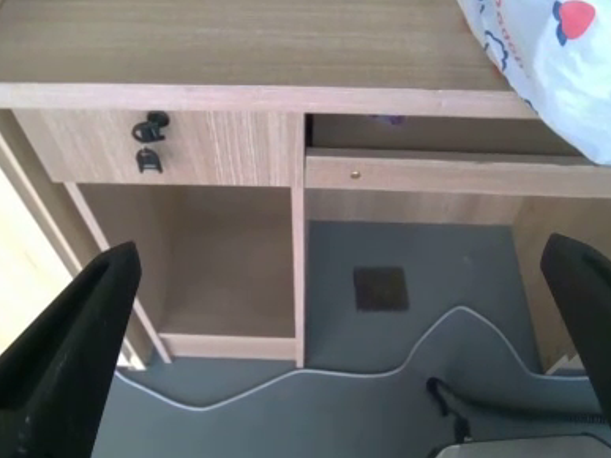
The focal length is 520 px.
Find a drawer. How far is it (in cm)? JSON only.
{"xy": [221, 149], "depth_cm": 55.2}
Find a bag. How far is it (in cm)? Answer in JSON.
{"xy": [591, 52], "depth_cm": 36.7}
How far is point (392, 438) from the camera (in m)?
1.009
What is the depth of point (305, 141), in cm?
54.8
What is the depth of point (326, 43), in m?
0.504
